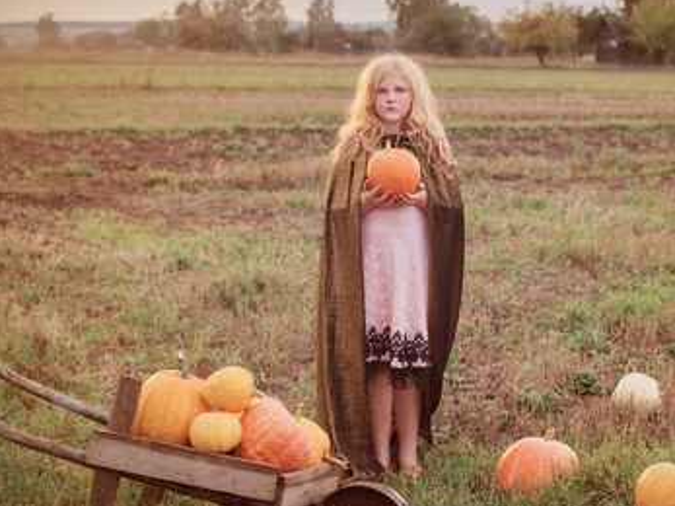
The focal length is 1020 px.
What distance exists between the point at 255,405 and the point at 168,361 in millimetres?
3311

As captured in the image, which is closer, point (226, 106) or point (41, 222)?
point (41, 222)

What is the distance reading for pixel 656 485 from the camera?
171 inches

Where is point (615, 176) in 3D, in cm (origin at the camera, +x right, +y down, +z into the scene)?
(460, -127, 1665)

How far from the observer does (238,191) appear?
15309mm

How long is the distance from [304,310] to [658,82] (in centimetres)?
4123

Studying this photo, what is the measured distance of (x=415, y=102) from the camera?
218 inches

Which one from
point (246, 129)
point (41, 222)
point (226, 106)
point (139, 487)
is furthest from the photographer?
point (226, 106)

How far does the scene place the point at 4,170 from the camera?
17413mm

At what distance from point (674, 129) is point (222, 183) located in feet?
41.5

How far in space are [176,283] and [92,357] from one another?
1.93m

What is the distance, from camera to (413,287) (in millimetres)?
5307

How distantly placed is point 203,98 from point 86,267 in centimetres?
2352

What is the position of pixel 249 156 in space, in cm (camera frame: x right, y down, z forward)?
(-162, -179, 1900)

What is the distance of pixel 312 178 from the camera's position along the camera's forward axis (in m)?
16.4

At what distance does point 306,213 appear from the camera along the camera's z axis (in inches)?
534

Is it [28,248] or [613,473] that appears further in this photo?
[28,248]

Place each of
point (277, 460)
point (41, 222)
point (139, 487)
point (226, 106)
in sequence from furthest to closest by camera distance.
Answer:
point (226, 106), point (41, 222), point (139, 487), point (277, 460)

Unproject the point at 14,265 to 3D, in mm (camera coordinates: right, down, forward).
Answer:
(-3190, 122, 10276)

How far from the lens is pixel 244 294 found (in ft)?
30.0

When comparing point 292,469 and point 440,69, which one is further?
point 440,69

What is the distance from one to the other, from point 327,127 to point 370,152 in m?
18.7

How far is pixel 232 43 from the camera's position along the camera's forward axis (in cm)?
7326
